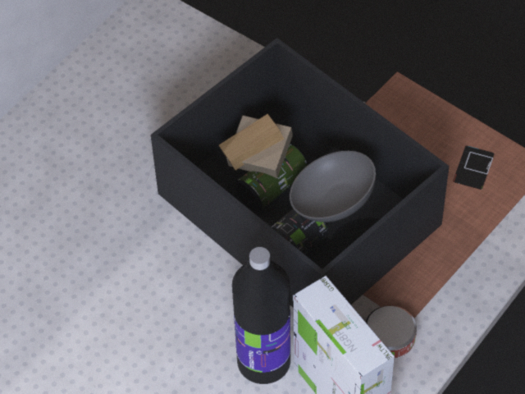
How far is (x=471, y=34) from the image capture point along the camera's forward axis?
12.453ft

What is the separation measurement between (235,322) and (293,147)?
42.0 cm

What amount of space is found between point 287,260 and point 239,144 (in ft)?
0.883

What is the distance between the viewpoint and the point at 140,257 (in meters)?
2.699

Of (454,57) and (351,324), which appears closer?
(351,324)

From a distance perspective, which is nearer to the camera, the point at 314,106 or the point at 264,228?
the point at 264,228

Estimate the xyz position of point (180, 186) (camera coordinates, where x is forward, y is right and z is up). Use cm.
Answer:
(267.7, -13.9, 1.7)

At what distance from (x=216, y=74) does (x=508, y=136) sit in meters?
0.944

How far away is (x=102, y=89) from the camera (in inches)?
114.85

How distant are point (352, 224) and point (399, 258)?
0.360 feet

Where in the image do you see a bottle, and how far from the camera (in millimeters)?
(262,318), 2385 millimeters

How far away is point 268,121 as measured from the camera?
271.2cm

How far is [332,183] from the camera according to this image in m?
2.683

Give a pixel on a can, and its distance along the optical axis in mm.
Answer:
[394,328], 2565 mm

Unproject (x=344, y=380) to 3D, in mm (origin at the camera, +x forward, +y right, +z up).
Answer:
(2376, 124, -277)

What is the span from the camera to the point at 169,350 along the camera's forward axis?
2591mm

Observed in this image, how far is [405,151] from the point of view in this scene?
2.647 m

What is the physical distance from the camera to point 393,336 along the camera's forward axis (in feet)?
8.389

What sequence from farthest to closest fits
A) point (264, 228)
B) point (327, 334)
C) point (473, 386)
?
point (473, 386) → point (264, 228) → point (327, 334)
